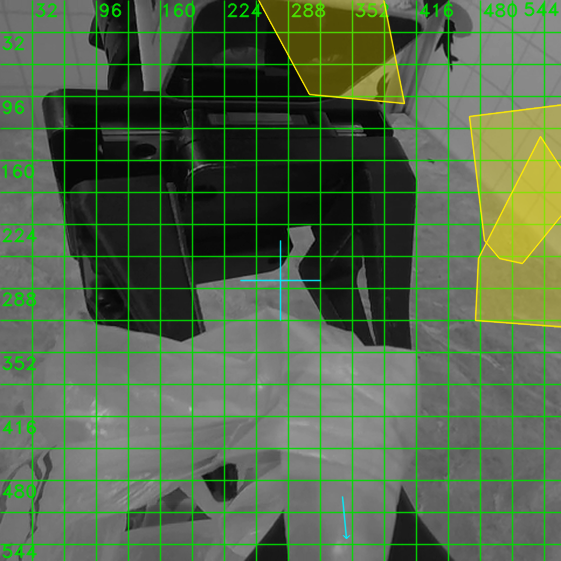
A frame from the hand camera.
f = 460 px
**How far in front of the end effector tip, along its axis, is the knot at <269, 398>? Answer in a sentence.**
The gripper's remaining advance to be level with the knot at <269, 398> is 0.6 centimeters.

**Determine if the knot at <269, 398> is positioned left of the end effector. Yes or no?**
Yes.

